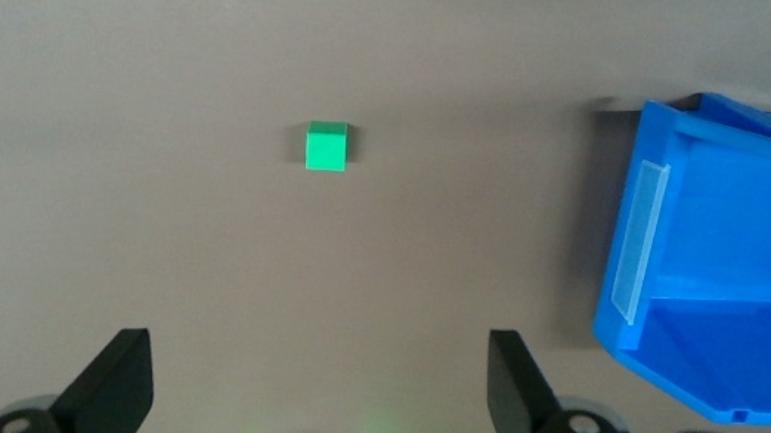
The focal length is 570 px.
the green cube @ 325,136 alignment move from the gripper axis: 18 mm left / 45 mm up
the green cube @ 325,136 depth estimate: 500 mm
